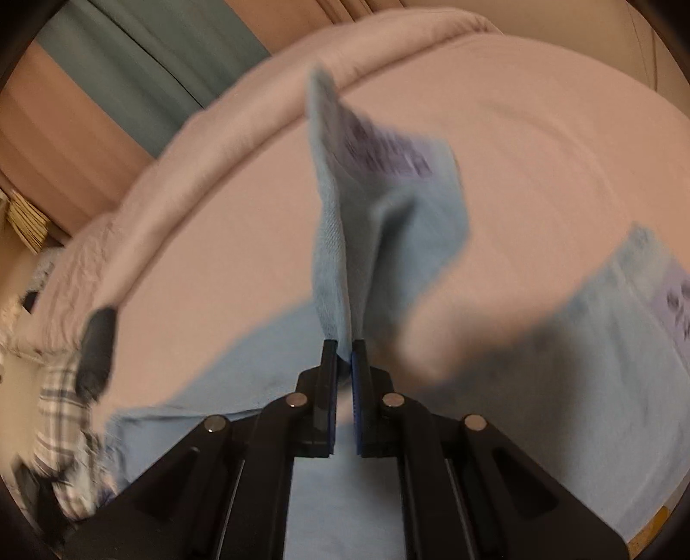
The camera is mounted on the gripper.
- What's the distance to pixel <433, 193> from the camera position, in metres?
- Depth: 0.167 metres.
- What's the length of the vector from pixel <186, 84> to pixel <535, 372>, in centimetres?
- Roughly 131.1 centimetres.
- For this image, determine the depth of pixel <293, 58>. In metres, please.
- Around 0.516 metres.
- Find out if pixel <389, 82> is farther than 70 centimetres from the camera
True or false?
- false
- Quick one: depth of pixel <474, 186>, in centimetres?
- 16.7 centimetres.
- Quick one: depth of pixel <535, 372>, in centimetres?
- It's about 10.0 centimetres away.
